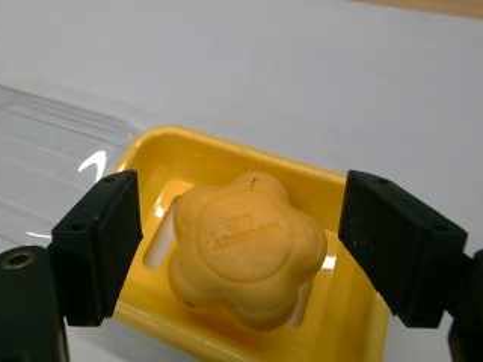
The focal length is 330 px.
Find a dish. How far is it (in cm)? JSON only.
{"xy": [210, 148], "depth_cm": 16.3}
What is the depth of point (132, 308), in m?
0.124
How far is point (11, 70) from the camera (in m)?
0.251
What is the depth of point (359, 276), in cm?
14.0
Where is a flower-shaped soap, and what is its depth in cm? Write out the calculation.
Position in the image: (245, 249)
Edge pixels: (172, 218), (317, 272)
Span in pixels = √((317 − 172)² + (272 − 218)²) = 155 px
Real span ≈ 6.1 cm
Distance from the camera = focal length × real span ÷ span in pixels = 330 × 6.1 ÷ 155 = 13.0 cm
